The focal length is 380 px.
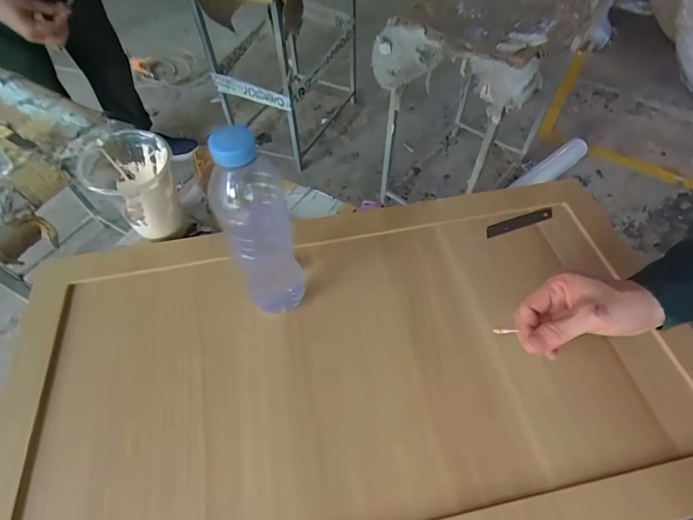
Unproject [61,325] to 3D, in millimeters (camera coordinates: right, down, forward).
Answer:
(-313, 73, 420)

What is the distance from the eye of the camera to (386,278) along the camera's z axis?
18.26 inches

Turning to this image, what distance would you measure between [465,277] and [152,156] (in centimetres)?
40.5

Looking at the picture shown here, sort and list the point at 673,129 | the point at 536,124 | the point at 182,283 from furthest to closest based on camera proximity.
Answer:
the point at 673,129, the point at 536,124, the point at 182,283

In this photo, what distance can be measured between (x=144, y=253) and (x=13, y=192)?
0.965ft

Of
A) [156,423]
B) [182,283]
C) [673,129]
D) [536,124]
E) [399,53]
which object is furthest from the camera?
[673,129]

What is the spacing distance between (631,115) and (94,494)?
202.9 cm

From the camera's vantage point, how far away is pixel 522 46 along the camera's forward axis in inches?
28.91

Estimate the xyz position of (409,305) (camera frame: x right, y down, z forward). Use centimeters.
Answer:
(7.5, 5.4, 46.0)

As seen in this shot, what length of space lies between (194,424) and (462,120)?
56.01 inches

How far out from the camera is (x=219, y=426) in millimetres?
392

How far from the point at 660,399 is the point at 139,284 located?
56.0 centimetres

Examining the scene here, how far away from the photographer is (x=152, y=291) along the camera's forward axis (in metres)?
0.443

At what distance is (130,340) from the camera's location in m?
0.423

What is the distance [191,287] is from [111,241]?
1.019 metres

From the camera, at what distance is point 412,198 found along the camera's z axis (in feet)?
4.418

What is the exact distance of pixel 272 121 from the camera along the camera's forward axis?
147.2cm

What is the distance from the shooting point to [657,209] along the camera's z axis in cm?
128.2

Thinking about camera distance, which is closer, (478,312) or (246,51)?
(478,312)

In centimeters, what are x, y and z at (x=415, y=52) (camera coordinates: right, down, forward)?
(14.9, -45.0, 82.9)

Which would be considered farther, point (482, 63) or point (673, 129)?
point (673, 129)

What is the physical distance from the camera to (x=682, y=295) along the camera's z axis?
0.308m

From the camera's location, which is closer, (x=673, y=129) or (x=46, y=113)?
(x=46, y=113)
